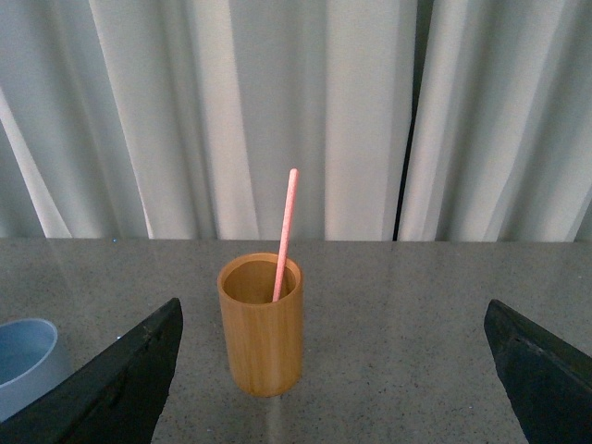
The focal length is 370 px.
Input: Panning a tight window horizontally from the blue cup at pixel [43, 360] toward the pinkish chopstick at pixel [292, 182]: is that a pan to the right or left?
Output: right
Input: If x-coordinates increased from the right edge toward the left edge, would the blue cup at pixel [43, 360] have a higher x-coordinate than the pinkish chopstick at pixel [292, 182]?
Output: yes
